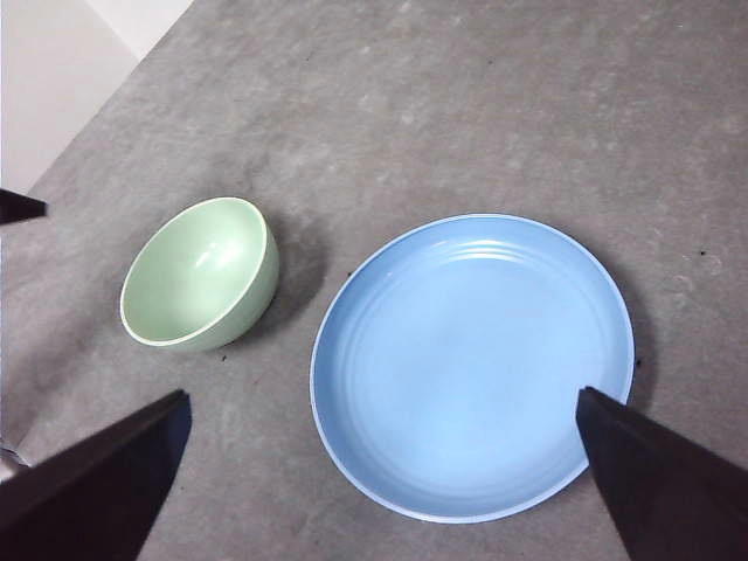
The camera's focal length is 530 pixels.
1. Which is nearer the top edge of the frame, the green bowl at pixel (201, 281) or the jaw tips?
the green bowl at pixel (201, 281)
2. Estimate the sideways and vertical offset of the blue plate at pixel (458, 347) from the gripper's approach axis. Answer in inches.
right by 1.9, then down by 3.7
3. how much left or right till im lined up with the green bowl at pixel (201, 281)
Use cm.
left by 16.4
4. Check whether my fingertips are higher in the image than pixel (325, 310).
no
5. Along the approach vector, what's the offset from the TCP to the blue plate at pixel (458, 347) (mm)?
201
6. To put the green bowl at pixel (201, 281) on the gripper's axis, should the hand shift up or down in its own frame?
down
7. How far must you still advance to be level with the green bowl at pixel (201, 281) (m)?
0.339
